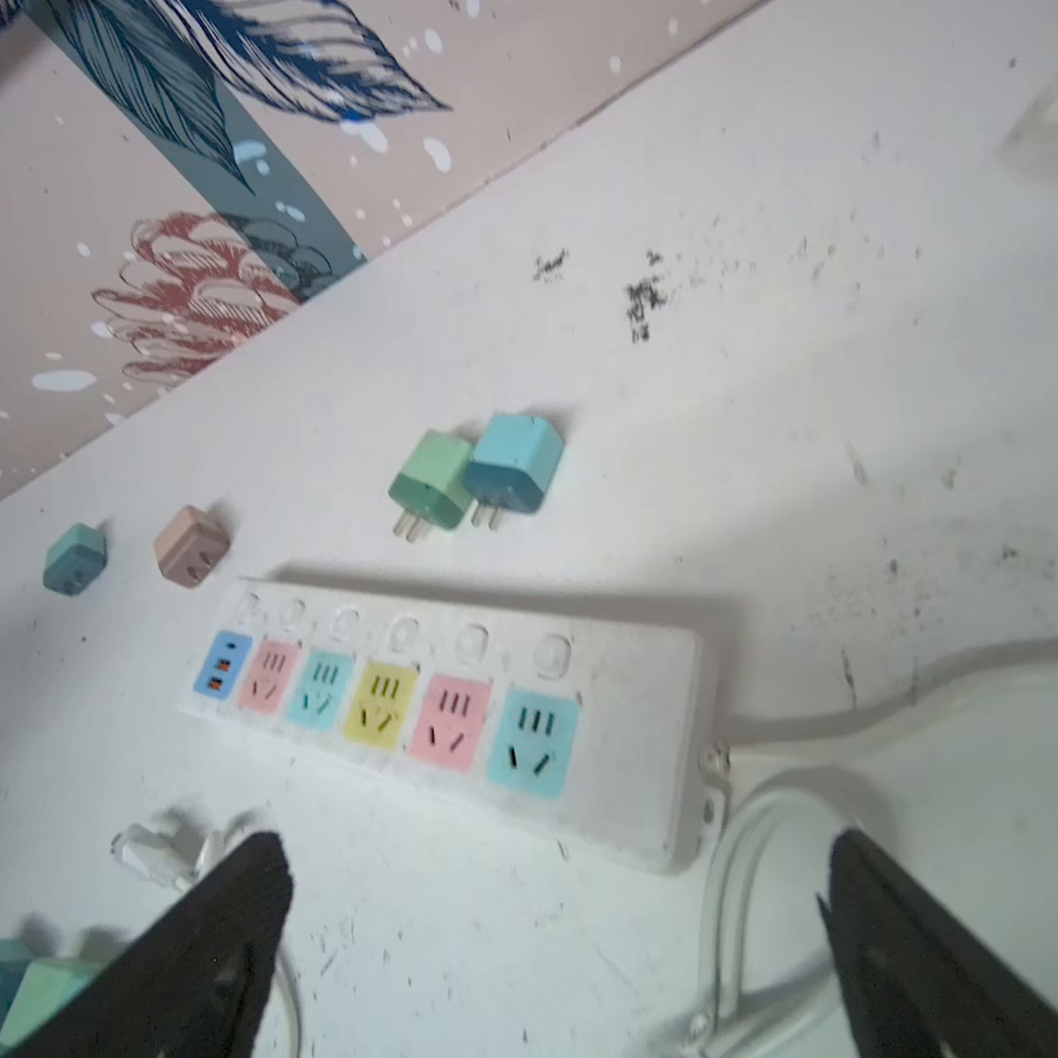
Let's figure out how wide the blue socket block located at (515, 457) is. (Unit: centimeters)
Somewhere near 4.4 centimeters.

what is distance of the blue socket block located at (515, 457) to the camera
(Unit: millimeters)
309 millimeters.

